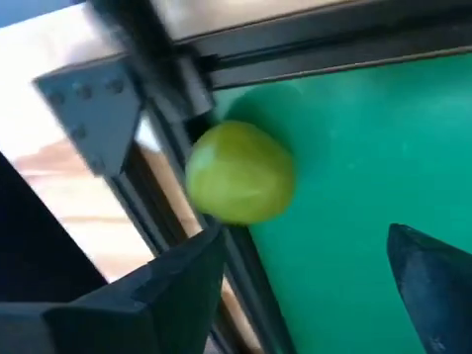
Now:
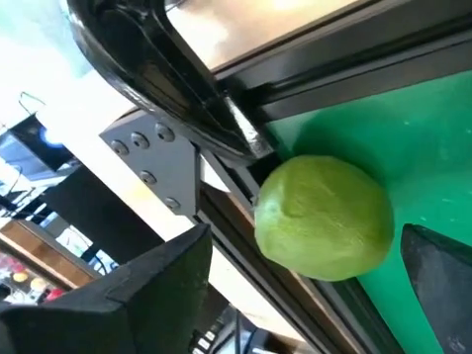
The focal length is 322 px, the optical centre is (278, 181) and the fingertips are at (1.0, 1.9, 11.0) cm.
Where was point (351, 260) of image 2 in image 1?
[264, 200]
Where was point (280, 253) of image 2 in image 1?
[208, 192]
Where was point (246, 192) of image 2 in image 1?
[177, 149]
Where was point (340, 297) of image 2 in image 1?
[239, 252]
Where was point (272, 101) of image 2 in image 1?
[221, 69]
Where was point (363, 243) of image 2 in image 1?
[274, 187]
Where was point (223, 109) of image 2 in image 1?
[178, 68]
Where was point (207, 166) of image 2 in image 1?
[144, 123]
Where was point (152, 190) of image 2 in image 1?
[77, 145]
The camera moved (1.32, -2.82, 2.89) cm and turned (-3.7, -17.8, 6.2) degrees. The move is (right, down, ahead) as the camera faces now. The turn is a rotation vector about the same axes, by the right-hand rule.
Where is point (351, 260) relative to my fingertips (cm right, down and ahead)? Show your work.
In image 1: (264, 200)
Lens distortion: small
With the camera's turn undone = (264, 200) rotated by (3.7, 17.8, -6.2) degrees = (367, 175)
Parallax in y = 175 - 260 = -85 px
Pixels from centre = 175 - 181 = -6 px
Depth = (focal length * move down - pixels from centre * move ahead) / parallax = (322 * (-2.82) - (-6) * 2.89) / (-85) = (-908.04 - (-17.34)) / (-85) = -890.7 / (-85) = 10.5 cm
Right of the camera = (x - centre x) * depth / focal length = (351 - 278) * 10.5 / 322 = 2.4 cm
Down from the camera = (y - centre y) * depth / focal length = (260 - 181) * 10.5 / 322 = 2.6 cm
From the fingertips = (right, down, depth) - fingertips = (2.4, 2.6, 10.5) - (1.0, 1.9, 11.0) = (1.4, 0.7, -0.5) cm
Would closing now pinch that exact spot? yes
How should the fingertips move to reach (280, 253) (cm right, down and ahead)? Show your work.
In image 1: (208, 192)
Lens distortion: small
With the camera's turn undone = (208, 192) rotated by (3.7, 17.8, -6.2) degrees = (309, 173)
Parallax in y = 173 - 253 = -80 px
Pixels from centre = 173 - 181 = -8 px
Depth = (focal length * move down - pixels from centre * move ahead) / parallax = (322 * (-2.82) - (-8) * 2.89) / (-80) = (-908.04 - (-23.12)) / (-80) = -884.92 / (-80) = 11.1 cm
Right of the camera = (x - centre x) * depth / focal length = (280 - 278) * 11.1 / 322 = 0.1 cm
Down from the camera = (y - centre y) * depth / focal length = (253 - 181) * 11.1 / 322 = 2.5 cm
From the fingertips = (right, down, depth) - fingertips = (0.1, 2.5, 11.1) - (1.0, 1.9, 11.0) = (-0.9, 0.6, 0.1) cm
Would closing now pinch that exact spot? yes
